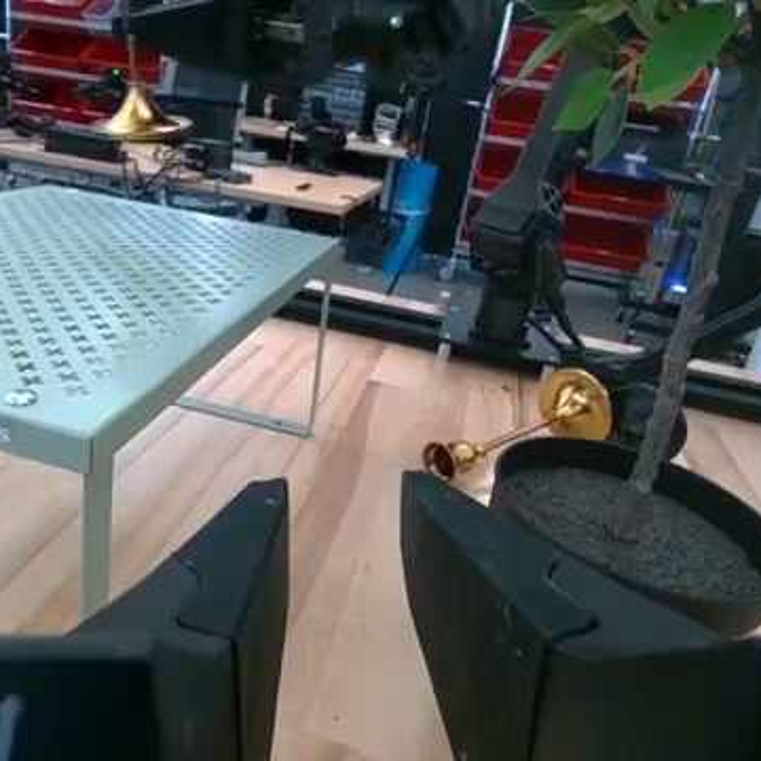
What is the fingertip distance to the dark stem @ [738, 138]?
roughly 220mm

